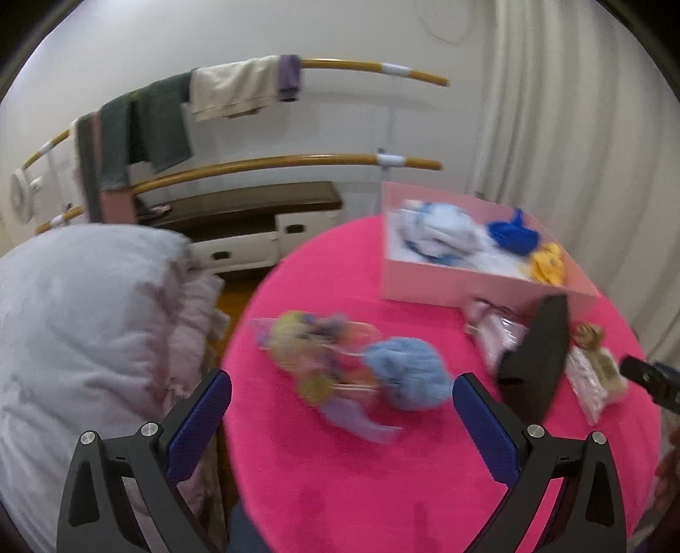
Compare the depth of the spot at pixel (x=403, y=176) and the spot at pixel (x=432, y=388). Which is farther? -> The spot at pixel (x=403, y=176)
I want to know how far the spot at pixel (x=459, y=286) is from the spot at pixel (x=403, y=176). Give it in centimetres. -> 153.9 cm
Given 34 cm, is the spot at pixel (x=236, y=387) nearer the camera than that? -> Yes
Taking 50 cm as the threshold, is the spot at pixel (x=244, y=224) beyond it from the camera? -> Yes
